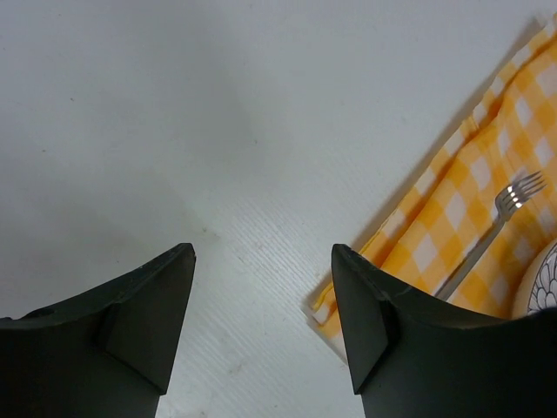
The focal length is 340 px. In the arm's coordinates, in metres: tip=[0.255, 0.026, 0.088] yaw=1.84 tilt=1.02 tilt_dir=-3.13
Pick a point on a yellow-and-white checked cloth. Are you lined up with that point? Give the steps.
Yellow-and-white checked cloth: at (506, 143)
Spot straight below the gripper: (223, 247)
Error right in the image ~ 0.266 m
Error up in the image ~ 0.095 m
Image right, in the arm's axes = (cos(yaw), sin(yaw)) = (cos(1.84), sin(1.84)) = (-0.266, 0.964)
Image up, in the arm's axes = (-sin(yaw), cos(yaw)) = (-0.964, -0.266)
Move = error right * image right + error up * image up = 0.266 * (-0.266, 0.964) + 0.095 * (-0.964, -0.266) = (-0.162, 0.231) m
Target = tip + move = (0.255, 0.026) + (-0.162, 0.231) = (0.093, 0.257) m
Length of the move = sqrt((-0.162)**2 + 0.231**2) = 0.282 m
Lined up (within 0.02 m)? 0.282 >= 0.02, so no
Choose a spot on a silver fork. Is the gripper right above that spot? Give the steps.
Silver fork: at (519, 192)
Spot straight below the gripper: (223, 247)
Error right in the image ~ 0.290 m
Error up in the image ~ 0.051 m
Image right, in the arm's axes = (cos(yaw), sin(yaw)) = (cos(1.84), sin(1.84)) = (-0.266, 0.964)
Image up, in the arm's axes = (-sin(yaw), cos(yaw)) = (-0.964, -0.266)
Move = error right * image right + error up * image up = 0.290 * (-0.266, 0.964) + 0.051 * (-0.964, -0.266) = (-0.126, 0.266) m
Target = tip + move = (0.255, 0.026) + (-0.126, 0.266) = (0.129, 0.292) m
Length of the move = sqrt((-0.126)**2 + 0.266**2) = 0.294 m
Lined up (within 0.02 m)? 0.294 >= 0.02, so no
